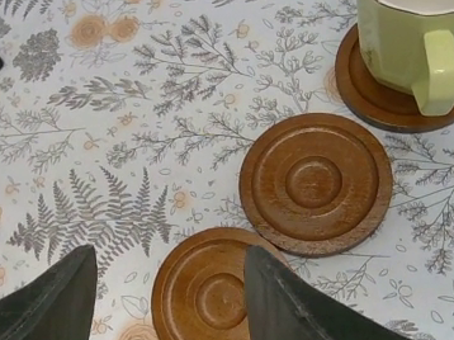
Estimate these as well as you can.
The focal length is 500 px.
If air were blown at the wooden coaster at x=316, y=180 from the outside inward toward the photo's middle, which way would the wooden coaster at x=316, y=180 be pushed, right or left?
a. right
b. left
b.
If this photo were rotated a quarter turn anticlockwise, which part would the wooden coaster at x=316, y=180 end up in, top or bottom?
a. bottom
b. top
b.
